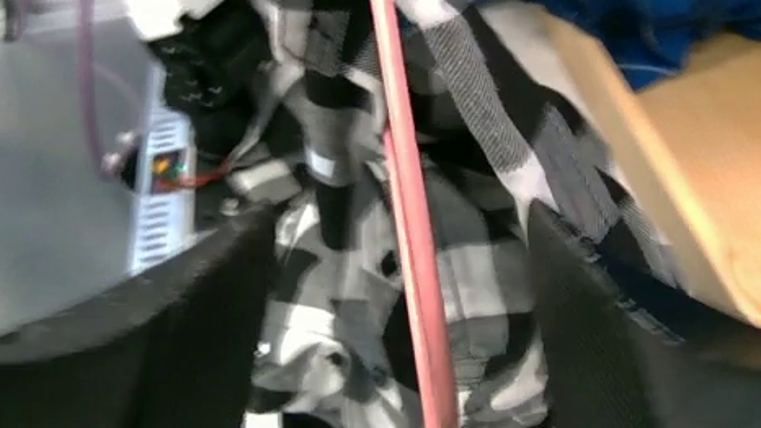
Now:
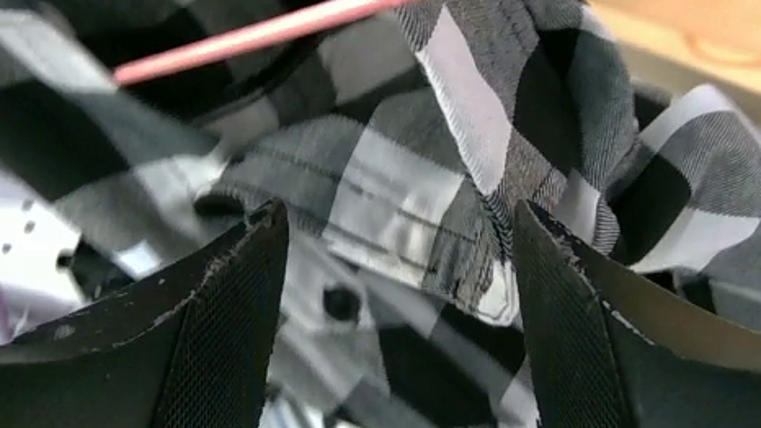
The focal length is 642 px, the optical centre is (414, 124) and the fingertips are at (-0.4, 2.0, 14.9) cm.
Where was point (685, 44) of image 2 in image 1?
[725, 256]
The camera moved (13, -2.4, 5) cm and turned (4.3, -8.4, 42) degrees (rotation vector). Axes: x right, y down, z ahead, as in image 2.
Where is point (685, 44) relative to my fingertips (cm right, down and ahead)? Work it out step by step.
In image 1: (725, 256)
Lens distortion: small
Without the rotation = (725, 256) rotated by (-4.3, 8.4, -42) degrees = (873, 14)
Disparity in x = 873 − 685 = 188 px
Pixels from centre = 873 − 414 = 459 px
Depth = (focal length × move right − pixels from centre × move ahead) / disparity = (642 × 13 − 459 × 5) / 188 = (8346 − 2295) / 188 = 6051 / 188 = 32.2 cm
Right of the camera = (x − centre x) × depth / focal length = (685 − 414) × 32.2 / 642 = 13.6 cm
Down from the camera = (y − centre y) × depth / focal length = (44 − 124) × 32.2 / 642 = -4.0 cm
Offset = (right, down, depth) − fingertips = (13.6, -4.0, 32.2) − (-0.4, 2.0, 14.9) = (14.0, -6.0, 17.3) cm
Between the fingers? no
